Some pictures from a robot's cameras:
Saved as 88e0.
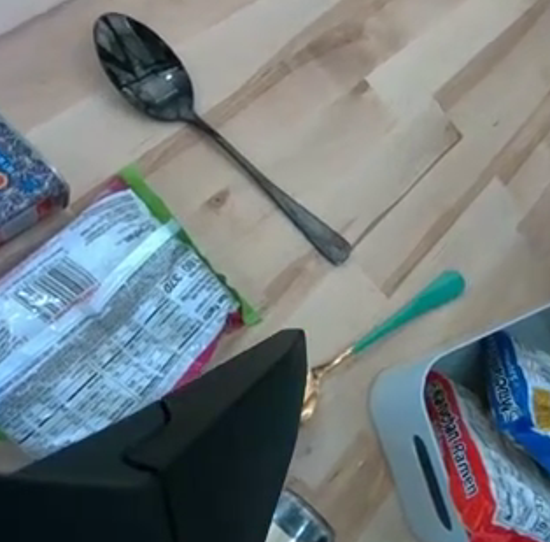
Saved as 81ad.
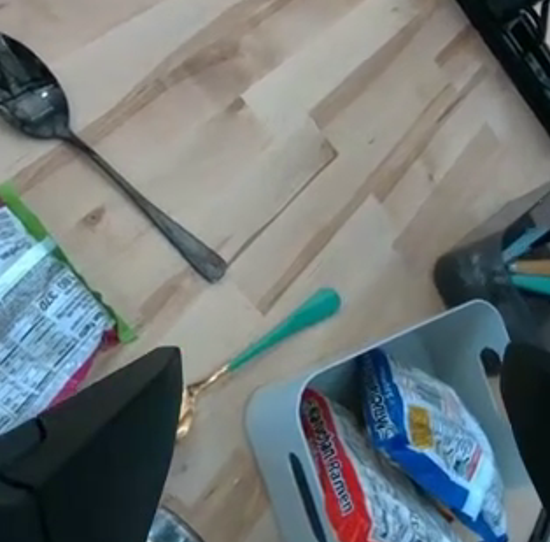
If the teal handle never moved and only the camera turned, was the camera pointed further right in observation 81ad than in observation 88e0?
yes
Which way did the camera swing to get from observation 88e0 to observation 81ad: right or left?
right
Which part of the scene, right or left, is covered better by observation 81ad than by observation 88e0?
right
